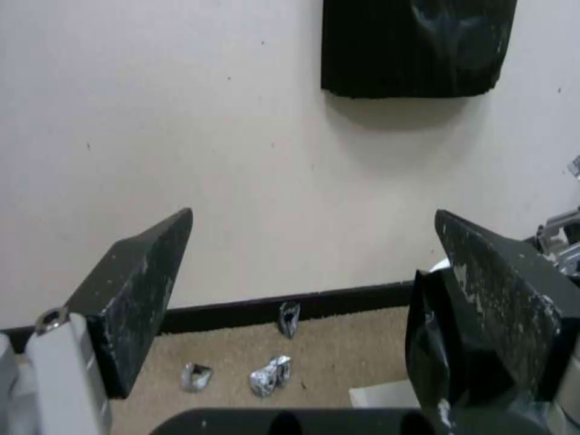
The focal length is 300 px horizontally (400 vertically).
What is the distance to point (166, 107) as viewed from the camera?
1.669 ft

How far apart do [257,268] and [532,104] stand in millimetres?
602

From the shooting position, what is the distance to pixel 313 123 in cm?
54.6

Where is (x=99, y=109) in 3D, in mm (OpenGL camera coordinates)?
(-324, 141, -498)

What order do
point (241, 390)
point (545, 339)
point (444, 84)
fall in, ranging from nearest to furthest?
point (545, 339)
point (444, 84)
point (241, 390)

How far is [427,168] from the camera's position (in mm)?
603

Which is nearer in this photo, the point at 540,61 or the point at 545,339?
the point at 545,339

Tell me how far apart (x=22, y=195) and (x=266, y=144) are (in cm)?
45.8

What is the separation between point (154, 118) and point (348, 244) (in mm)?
430

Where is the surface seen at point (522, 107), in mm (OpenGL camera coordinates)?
(448, 163, -566)

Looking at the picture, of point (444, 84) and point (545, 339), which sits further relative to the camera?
point (444, 84)

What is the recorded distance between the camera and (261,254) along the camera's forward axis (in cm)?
64.4

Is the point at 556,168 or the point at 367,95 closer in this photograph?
the point at 367,95

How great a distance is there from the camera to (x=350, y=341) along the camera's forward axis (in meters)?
0.663

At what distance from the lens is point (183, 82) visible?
0.496 m

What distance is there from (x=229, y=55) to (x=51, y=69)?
28.4 centimetres

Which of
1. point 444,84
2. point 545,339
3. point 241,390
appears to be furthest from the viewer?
point 241,390

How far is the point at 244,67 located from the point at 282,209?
0.217 m

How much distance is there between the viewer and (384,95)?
0.485 meters

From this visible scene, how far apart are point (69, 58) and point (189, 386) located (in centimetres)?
48.4

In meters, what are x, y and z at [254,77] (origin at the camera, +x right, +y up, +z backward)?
(-0.061, 0.182, -0.504)

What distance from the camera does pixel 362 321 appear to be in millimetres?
705

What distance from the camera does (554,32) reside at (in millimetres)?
517
